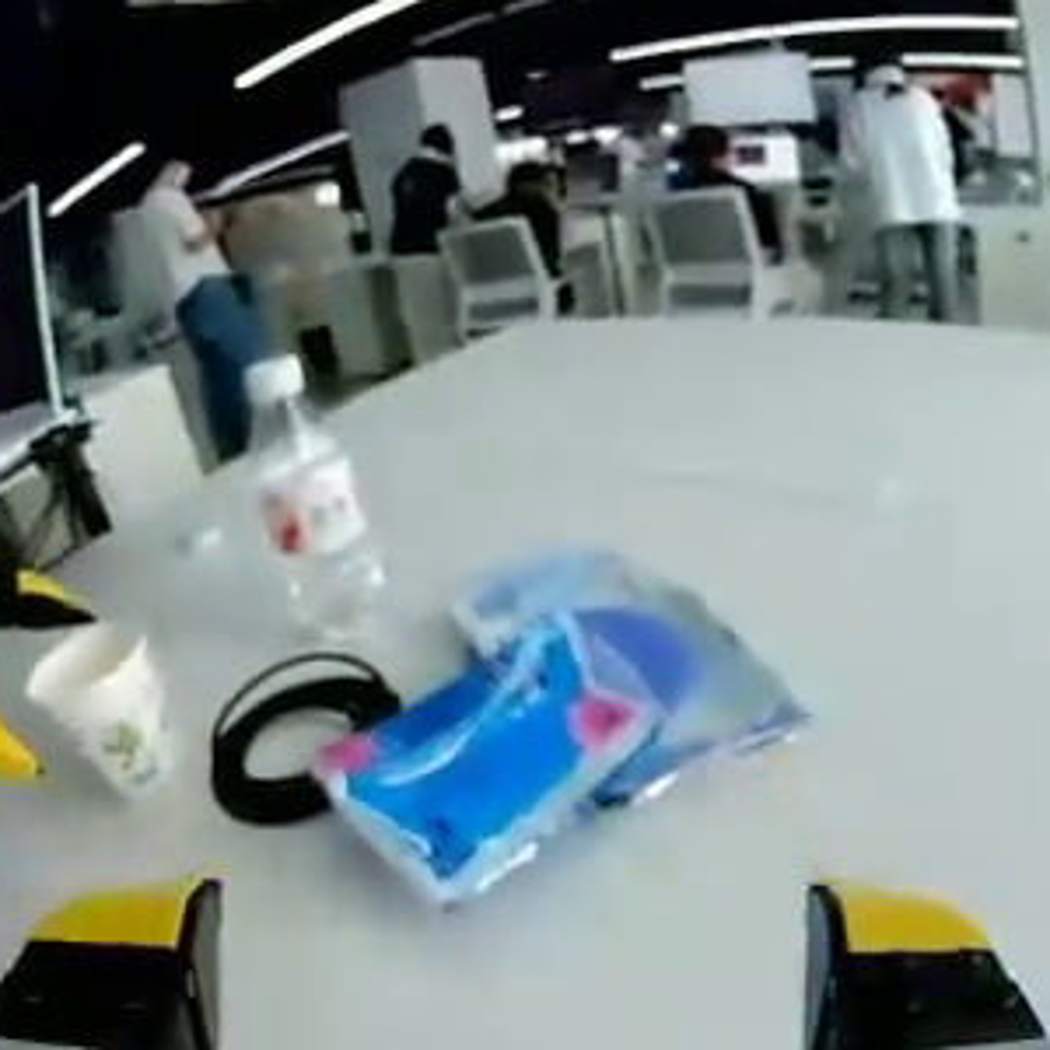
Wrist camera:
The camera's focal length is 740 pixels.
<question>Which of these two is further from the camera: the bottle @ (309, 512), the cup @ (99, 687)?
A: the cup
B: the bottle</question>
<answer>B: the bottle</answer>
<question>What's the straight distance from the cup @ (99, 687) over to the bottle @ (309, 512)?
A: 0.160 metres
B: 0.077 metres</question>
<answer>A: 0.160 metres</answer>
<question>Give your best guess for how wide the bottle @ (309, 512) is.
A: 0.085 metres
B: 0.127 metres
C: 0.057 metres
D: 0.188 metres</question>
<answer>C: 0.057 metres</answer>
